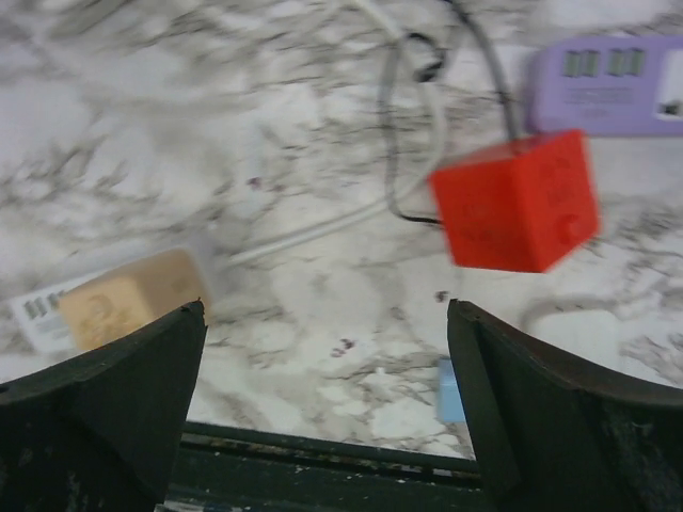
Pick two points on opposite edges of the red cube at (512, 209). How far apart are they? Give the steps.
Physical size ≈ 7.9 cm
Edges: (443, 226), (592, 191)
Size in pixels = √((592 - 443)² + (226 - 191)²) = 153 px
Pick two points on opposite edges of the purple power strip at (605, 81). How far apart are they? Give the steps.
Physical size ≈ 4.9 cm
Edges: (605, 36), (605, 134)
Size in pixels = 134 - 36 = 98 px
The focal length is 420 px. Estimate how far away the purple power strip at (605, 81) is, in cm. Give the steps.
Distance from the camera = focal length · physical size / size in pixels = 420 · 4.9 / 98 = 21.0 cm
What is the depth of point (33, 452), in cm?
6.7
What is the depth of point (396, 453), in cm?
34.5
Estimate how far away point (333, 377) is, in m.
0.329
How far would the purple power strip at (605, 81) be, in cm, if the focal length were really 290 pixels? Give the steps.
Distance from the camera = focal length · physical size / size in pixels = 290 · 4.9 / 98 = 14.5 cm
